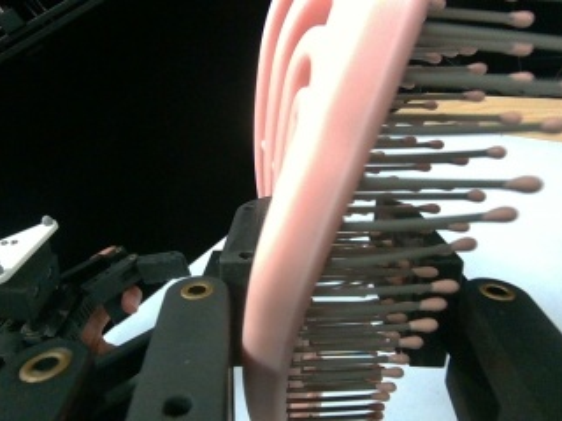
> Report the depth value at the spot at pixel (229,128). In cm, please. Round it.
109 centimetres
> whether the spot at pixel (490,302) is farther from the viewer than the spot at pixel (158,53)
no
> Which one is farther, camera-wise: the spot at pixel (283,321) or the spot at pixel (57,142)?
the spot at pixel (57,142)
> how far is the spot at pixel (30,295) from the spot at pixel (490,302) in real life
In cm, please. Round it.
26 centimetres
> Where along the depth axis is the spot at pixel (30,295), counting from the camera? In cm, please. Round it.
24 centimetres
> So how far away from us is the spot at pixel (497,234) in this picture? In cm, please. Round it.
30 centimetres
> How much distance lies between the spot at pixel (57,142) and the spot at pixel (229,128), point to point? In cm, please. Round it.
43 centimetres
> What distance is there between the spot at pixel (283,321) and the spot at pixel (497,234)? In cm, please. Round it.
30 centimetres
